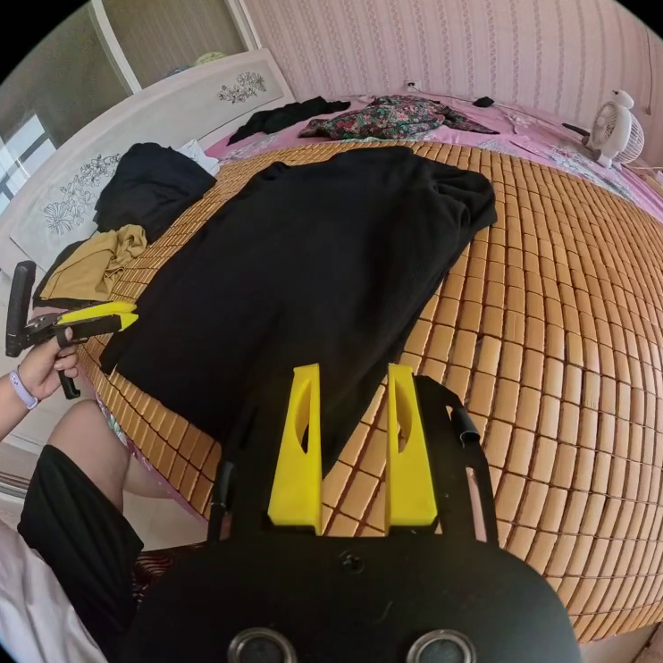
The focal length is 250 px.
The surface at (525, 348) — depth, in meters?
~0.184 m
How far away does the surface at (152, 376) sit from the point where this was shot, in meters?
~0.278 m
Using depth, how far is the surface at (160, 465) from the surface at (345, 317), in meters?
~0.262 m
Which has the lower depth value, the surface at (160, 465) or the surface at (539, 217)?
the surface at (160, 465)
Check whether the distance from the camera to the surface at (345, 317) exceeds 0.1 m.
yes
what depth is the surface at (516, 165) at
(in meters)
~0.366 m
